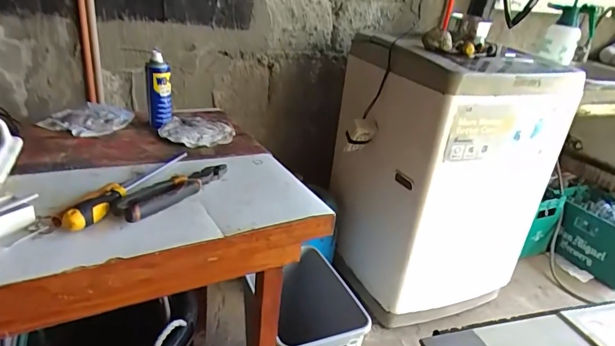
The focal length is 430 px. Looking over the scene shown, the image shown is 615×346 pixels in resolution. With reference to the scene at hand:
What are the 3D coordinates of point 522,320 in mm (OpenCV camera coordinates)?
(240, 164, 480)

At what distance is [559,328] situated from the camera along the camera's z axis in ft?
1.557

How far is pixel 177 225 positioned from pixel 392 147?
0.859m

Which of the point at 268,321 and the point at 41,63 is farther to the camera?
the point at 41,63

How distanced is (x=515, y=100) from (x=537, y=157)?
9.79 inches

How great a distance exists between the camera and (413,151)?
4.182 feet

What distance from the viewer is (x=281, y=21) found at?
150.5cm

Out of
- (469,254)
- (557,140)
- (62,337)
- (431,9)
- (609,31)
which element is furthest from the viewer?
(609,31)

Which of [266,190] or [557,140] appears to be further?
[557,140]

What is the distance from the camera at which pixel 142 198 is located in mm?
625

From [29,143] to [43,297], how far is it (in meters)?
0.391

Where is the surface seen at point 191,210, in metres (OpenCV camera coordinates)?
(-0.180, 0.059, 0.660)

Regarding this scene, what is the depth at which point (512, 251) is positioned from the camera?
1.525 meters

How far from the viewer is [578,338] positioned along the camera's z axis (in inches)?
18.13

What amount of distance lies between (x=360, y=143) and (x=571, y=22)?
881 mm

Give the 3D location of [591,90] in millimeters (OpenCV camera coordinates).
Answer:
(987, -286, 1512)

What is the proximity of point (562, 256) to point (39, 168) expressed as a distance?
6.885 ft

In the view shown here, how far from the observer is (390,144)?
4.423ft

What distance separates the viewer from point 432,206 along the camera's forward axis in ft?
4.276

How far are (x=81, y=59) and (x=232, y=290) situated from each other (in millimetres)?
934

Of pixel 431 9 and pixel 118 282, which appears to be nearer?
pixel 118 282

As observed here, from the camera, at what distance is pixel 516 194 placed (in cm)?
140.0

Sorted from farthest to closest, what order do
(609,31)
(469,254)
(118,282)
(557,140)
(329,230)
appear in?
(609,31), (469,254), (557,140), (329,230), (118,282)
